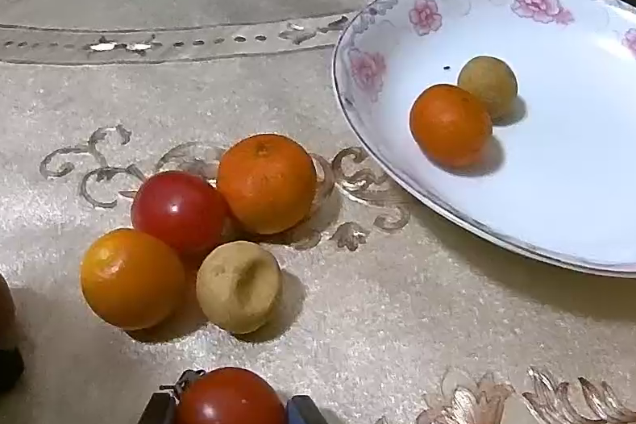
Does the white flowered plate @ <629, 160> appear somewhere other than left of the photo's centre?
=> Yes
To retreat from the white flowered plate @ <629, 160>, should a gripper at the image's centre head right or left in the picture?
=> Left
